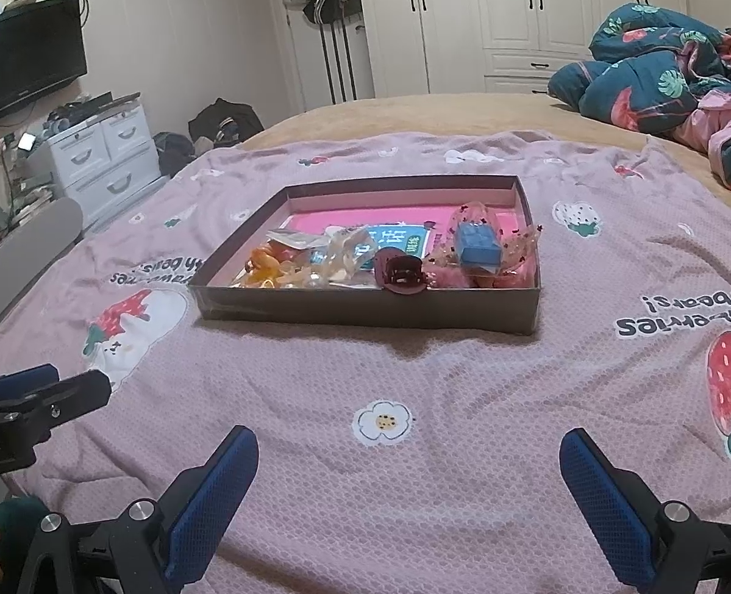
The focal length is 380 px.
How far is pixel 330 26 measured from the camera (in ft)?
8.897

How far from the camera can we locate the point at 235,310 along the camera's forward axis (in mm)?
316

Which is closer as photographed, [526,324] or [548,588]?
[548,588]

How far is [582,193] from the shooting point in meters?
0.405

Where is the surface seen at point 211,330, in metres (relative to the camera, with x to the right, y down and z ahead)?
(-0.141, 0.028, 0.321)

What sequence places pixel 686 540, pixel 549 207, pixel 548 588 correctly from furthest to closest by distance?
pixel 549 207 → pixel 548 588 → pixel 686 540

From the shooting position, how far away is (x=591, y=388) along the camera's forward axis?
0.191m

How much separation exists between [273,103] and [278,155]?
8.969 feet

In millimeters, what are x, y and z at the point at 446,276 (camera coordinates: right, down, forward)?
(58, -15, 263)

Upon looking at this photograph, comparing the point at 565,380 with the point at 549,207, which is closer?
the point at 565,380

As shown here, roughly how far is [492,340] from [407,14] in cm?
271.6

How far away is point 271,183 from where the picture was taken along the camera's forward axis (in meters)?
0.604

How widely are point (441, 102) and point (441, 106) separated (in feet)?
0.417

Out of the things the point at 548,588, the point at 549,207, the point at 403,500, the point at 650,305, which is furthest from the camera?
the point at 549,207

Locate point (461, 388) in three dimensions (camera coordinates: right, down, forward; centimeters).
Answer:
(5.8, 5.5, 21.8)

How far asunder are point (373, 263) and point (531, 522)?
235mm

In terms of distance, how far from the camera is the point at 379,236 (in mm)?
392

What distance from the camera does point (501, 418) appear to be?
193 millimetres

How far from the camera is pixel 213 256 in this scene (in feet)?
1.199

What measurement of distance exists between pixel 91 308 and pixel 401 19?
8.705 ft

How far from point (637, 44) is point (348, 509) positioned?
55.54 inches

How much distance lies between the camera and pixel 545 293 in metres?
0.276

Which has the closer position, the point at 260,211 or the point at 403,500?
the point at 403,500
